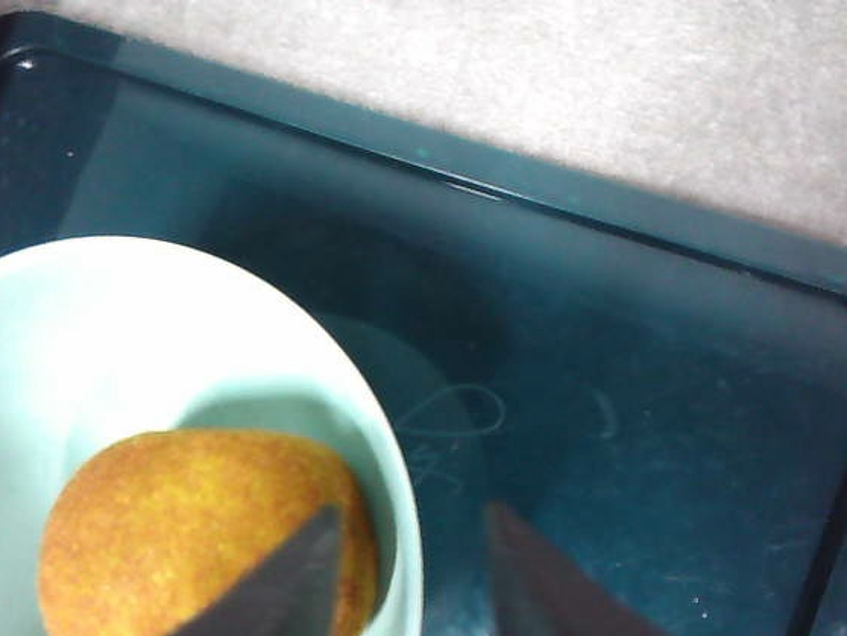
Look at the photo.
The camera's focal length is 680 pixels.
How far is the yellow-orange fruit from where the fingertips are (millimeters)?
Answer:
Approximately 44 millimeters.
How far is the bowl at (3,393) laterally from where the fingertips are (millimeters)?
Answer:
92 millimeters to the left.
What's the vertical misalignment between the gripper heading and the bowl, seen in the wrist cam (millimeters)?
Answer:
Moving 10 millimeters up aligns it.
